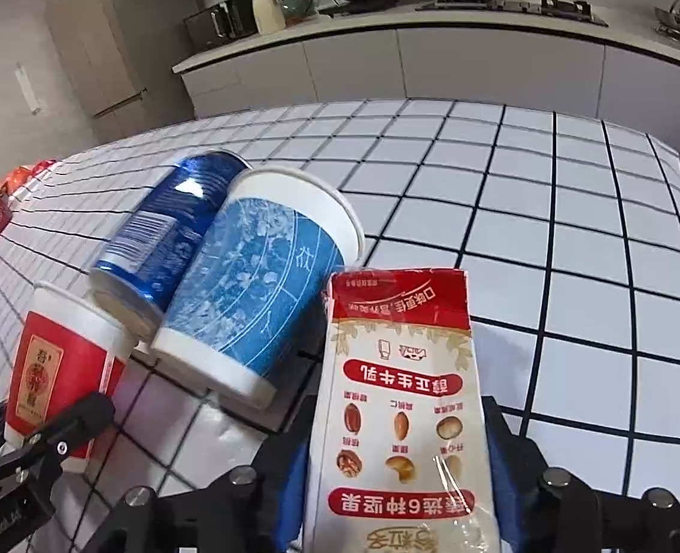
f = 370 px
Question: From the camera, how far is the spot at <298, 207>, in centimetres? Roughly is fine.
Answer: 14 centimetres

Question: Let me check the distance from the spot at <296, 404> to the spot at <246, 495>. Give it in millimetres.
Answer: 80 millimetres

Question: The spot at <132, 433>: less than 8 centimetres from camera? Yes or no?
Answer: no

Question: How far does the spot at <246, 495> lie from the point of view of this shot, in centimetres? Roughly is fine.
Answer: 7 centimetres

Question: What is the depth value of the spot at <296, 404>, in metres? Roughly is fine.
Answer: 0.15 metres

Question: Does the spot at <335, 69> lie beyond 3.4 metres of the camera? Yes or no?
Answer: no

